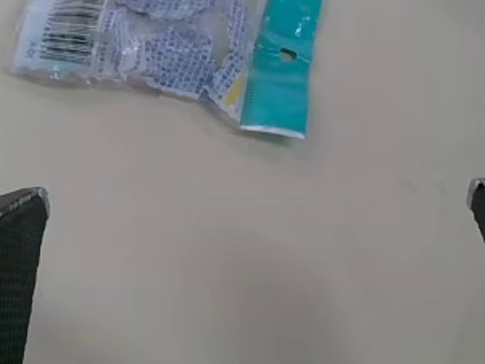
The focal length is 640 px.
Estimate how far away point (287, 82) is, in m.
0.187
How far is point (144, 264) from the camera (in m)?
0.144
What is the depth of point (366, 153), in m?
0.179
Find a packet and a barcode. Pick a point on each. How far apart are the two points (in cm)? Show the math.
Packet: pixel (128, 10), depth ≈ 18.9 cm
Barcode: pixel (70, 31), depth ≈ 18.0 cm
Difference across the image ≈ 1.7 cm
Depth difference = 18.9 - 18.0 = 0.9 cm
Straight-line distance = √(difference across the image² + depth difference²) = √(1.7² + 0.9²) = 1.9 cm
